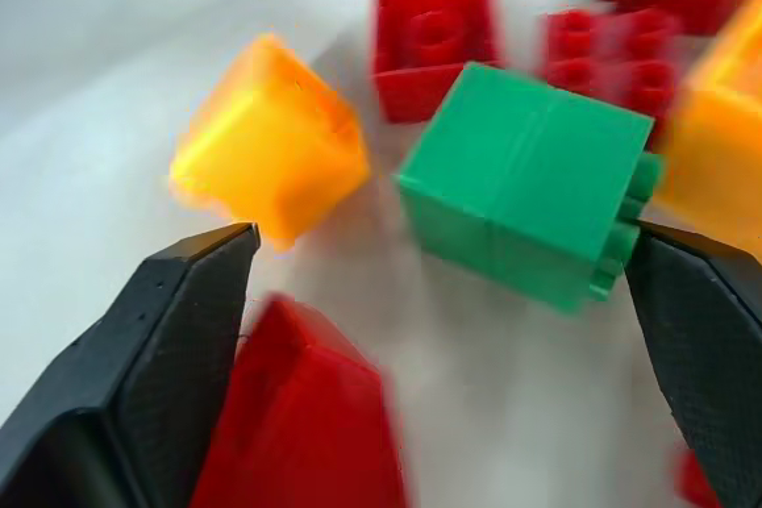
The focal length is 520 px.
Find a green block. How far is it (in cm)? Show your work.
Location: (533, 183)
Opposite edges: (423, 133), (627, 224)
Size in pixels = √((627 - 423)² + (224 - 133)²) = 223 px
Physical size ≈ 4.0 cm
Distance from the camera = focal length · physical size / size in pixels = 520 · 4.0 / 223 = 9.3 cm
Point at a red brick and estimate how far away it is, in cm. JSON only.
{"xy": [304, 420], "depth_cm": 8.0}
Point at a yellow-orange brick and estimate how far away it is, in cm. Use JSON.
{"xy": [270, 137], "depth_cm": 10.5}
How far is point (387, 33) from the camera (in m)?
0.129
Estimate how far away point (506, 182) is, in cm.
9.1
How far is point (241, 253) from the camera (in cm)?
9.0
